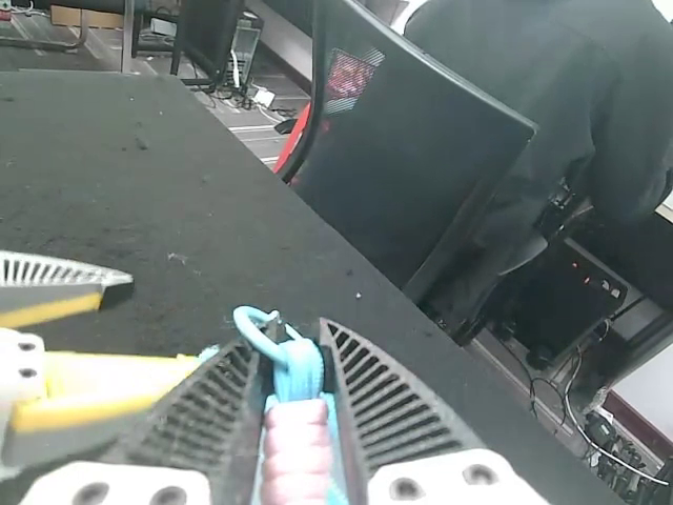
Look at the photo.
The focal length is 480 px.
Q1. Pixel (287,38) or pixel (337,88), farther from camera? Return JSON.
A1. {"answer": "pixel (287,38)"}

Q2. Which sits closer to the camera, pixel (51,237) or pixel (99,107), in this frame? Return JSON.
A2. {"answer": "pixel (51,237)"}

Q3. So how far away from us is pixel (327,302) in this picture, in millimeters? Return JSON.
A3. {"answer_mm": 467}

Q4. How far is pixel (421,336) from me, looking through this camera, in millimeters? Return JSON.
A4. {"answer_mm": 480}

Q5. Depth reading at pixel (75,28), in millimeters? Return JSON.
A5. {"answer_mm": 2151}

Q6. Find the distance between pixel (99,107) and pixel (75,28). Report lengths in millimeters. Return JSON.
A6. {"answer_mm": 1982}

